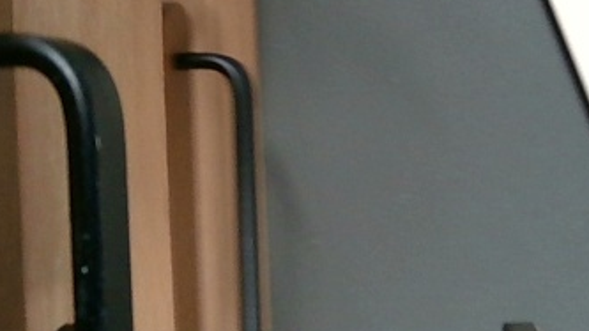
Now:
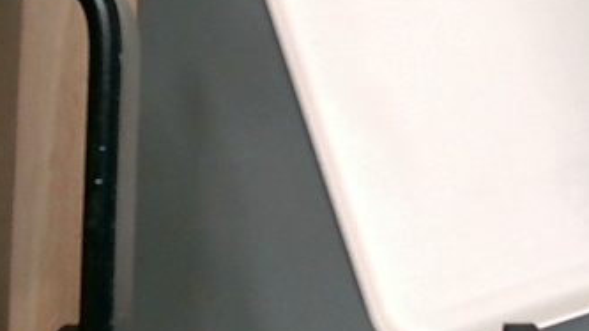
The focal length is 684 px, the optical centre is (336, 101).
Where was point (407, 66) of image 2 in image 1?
out of view
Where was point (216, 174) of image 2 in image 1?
[490, 166]
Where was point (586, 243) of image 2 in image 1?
out of view
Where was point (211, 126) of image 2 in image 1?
[481, 117]
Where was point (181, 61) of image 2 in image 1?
[445, 49]
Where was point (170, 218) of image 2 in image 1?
[442, 214]
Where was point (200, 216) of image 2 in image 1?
[475, 211]
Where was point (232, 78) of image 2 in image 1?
[502, 65]
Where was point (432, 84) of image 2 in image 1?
out of view
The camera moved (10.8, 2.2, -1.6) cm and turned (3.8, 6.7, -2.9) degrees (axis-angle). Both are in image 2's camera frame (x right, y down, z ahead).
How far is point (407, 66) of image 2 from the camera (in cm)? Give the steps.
Same point in image 1: out of view, so can't triangulate
Depth ~ 39.2 cm
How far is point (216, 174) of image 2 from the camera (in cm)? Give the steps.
Same point in image 1: (490, 166)
Lens distortion: small
Without the rotation = (490, 166) rotated by (-3.8, -6.7, 2.9) degrees = (404, 216)
Shift in x = 404 - 216 = 188 px
Pixels from centre = 404 - 336 = 68 px
Depth = (focal length * move right - pixels from centre * move ahead) / shift = (684 * 10.8 - 68 * (-1.6)) / 188 = (7387.2 - (-108.8)) / 188 = 7496 / 188 = 39.9 cm
